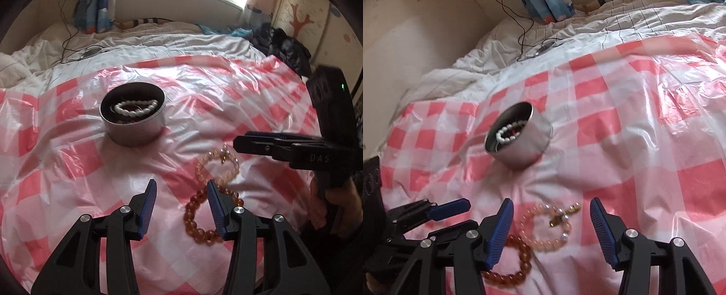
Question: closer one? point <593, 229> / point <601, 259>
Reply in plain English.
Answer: Point <601, 259> is closer.

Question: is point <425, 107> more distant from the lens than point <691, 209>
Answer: Yes

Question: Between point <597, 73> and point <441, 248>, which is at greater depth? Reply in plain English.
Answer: Point <597, 73> is further.

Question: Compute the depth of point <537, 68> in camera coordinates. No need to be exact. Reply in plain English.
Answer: That's 45 cm.

